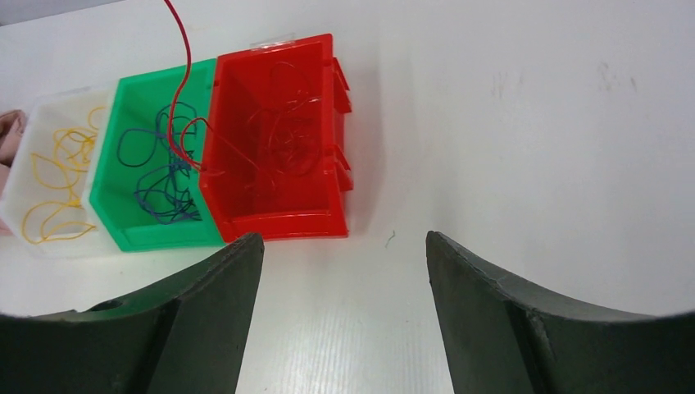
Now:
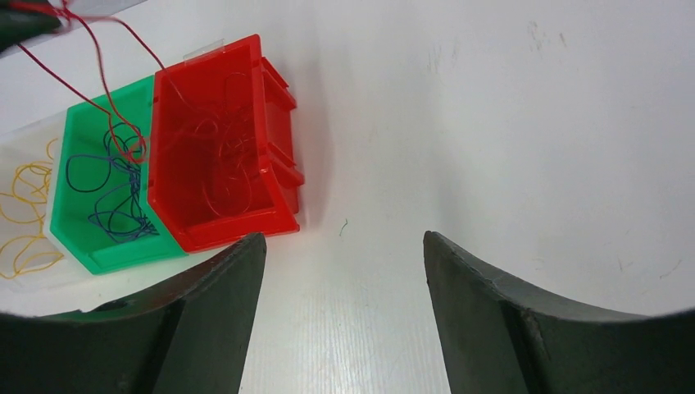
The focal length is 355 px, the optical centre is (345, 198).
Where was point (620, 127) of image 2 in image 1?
[686, 179]
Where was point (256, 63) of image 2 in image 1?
[327, 63]
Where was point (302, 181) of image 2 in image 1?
[352, 187]
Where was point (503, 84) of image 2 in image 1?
[568, 120]
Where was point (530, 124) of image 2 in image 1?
[593, 163]
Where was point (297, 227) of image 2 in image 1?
[346, 233]
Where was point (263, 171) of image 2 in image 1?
[325, 172]
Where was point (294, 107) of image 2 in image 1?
[349, 110]
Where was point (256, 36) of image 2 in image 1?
[330, 35]
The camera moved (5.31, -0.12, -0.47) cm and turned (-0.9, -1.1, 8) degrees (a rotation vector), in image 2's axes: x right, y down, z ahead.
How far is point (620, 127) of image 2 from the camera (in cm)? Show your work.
In image 1: (686, 179)
Lens distortion: small
Corrected for the turn = (686, 179) rotated by (0.9, 1.1, -8) degrees = (694, 124)
Disparity in x = 694 - 620 = 74 px
Pixels from centre = 694 - 345 = 349 px
Depth = (focal length * move right - pixels from centre * move ahead) / disparity = (355 * 5.31 - 349 * (-0.47)) / 74 = (1885.05 - (-164.03)) / 74 = 2049.08 / 74 = 27.7 cm
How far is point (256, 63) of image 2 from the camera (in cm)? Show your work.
In image 1: (327, 63)
Lens distortion: small
Corrected for the turn = (327, 63) rotated by (0.9, 1.1, -8) degrees = (315, 60)
Disparity in x = 315 - 256 = 59 px
Pixels from centre = 315 - 345 = -30 px
Depth = (focal length * move right - pixels from centre * move ahead) / disparity = (355 * 5.31 - (-30) * (-0.47)) / 59 = (1885.05 - 14.1) / 59 = 1870.95 / 59 = 31.7 cm
